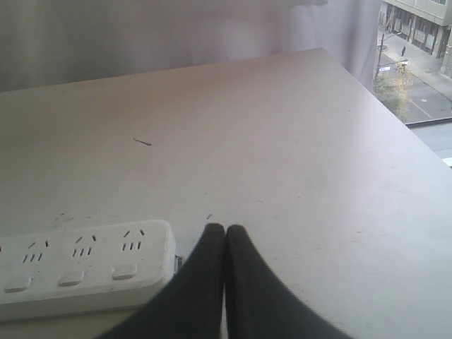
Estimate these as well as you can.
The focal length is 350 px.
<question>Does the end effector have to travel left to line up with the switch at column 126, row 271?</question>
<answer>yes</answer>
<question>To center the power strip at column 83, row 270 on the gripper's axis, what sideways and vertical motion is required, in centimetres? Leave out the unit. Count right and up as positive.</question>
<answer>-11.1, -11.3</answer>
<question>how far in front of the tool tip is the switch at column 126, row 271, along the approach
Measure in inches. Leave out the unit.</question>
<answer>5.0</answer>
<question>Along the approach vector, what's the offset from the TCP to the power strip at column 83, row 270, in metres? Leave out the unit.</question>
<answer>0.132</answer>
